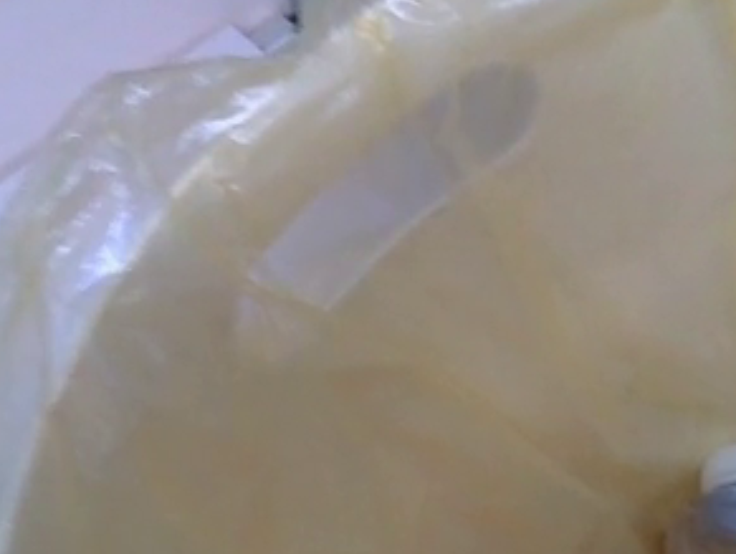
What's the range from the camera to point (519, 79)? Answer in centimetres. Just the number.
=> 20.9
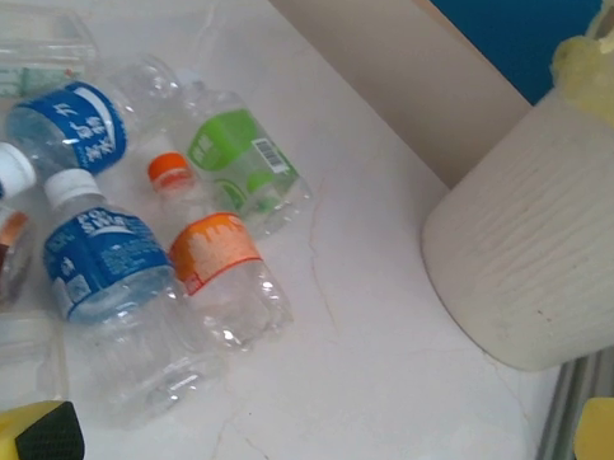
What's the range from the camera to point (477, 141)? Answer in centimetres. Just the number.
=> 68.0
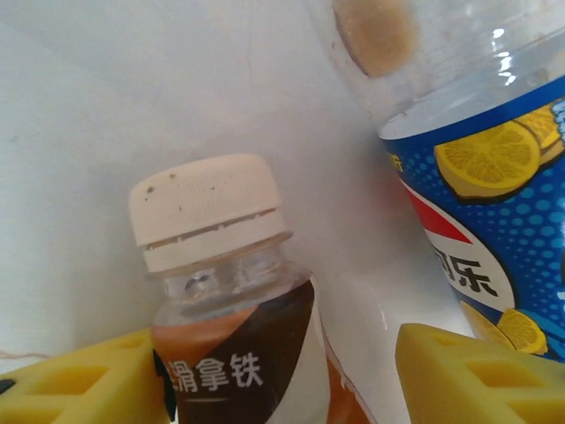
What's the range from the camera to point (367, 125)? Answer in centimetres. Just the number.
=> 11.1
